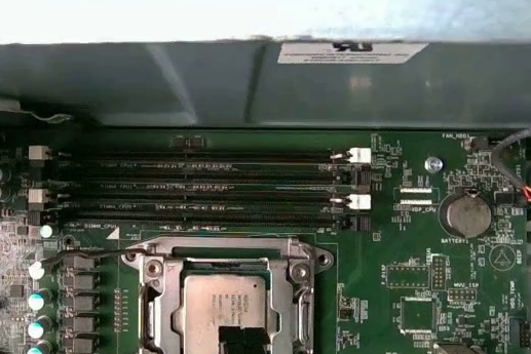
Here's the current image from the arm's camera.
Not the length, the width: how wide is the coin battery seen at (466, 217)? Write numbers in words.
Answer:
two centimetres
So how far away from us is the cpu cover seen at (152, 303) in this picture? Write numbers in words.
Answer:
nineteen centimetres
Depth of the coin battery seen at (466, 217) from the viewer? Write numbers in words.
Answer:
nineteen centimetres
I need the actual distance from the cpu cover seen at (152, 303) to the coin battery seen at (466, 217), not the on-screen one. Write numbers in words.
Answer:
fifteen centimetres
